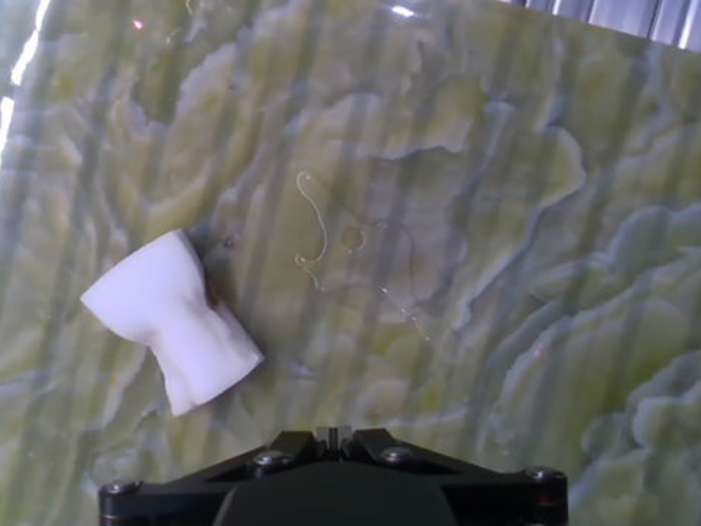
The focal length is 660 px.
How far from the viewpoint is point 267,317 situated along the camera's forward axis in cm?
42.6

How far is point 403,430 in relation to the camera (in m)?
0.430

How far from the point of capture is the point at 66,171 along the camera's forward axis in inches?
16.59

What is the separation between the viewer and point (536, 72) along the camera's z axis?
16.03 inches

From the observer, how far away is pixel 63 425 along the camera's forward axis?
1.432ft

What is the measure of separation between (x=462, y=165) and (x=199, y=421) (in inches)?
9.34

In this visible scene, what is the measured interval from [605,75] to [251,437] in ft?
1.049

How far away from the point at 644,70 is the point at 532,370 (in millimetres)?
197

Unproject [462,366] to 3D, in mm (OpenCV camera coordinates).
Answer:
(72, 66, 425)

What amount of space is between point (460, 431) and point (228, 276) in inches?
7.10

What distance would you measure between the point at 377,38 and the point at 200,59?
11.1 centimetres

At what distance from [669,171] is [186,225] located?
0.304 meters

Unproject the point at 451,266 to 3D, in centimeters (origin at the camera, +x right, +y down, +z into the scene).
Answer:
(6.5, 0.2, 41.9)

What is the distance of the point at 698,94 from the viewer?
40.5 cm

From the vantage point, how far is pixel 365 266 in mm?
421

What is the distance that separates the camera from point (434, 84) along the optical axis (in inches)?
16.13

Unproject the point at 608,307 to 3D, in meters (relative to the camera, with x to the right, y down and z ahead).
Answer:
(0.162, 0.028, 0.418)

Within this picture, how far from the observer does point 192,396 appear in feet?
1.321
